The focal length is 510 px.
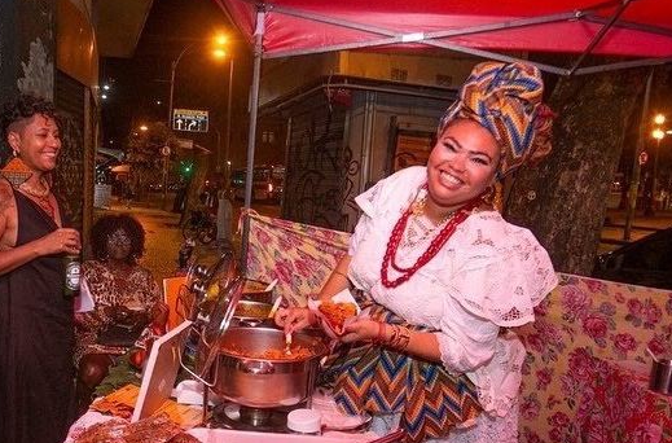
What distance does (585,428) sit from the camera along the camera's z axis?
401 centimetres

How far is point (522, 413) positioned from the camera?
4.41 metres

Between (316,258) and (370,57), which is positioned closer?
(316,258)

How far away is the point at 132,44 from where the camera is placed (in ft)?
57.9

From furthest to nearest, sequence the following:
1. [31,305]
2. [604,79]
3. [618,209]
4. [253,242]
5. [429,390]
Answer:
[618,209] > [604,79] > [253,242] > [31,305] > [429,390]

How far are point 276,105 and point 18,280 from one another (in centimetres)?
1717

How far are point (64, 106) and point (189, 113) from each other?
135 feet

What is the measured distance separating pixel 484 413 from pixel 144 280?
9.01 feet

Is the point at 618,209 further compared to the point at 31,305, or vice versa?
the point at 618,209

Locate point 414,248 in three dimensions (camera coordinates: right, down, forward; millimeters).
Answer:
(345, 116, 2260)

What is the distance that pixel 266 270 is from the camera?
16.5ft

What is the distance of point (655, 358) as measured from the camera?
314 cm

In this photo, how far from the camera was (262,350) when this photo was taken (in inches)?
90.8

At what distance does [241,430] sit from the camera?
2044 mm

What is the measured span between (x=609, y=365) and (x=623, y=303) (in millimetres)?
627

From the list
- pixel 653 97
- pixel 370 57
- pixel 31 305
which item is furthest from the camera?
pixel 653 97

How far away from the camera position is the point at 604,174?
23.2 feet

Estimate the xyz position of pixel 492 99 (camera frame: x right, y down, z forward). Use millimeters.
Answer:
(621, -485, 2052)

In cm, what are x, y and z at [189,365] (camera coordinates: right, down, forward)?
(-79, 78, 278)

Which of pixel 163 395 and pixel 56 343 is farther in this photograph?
pixel 56 343

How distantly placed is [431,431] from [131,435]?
1168 mm

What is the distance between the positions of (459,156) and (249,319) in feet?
4.00

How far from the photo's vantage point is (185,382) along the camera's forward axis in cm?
248
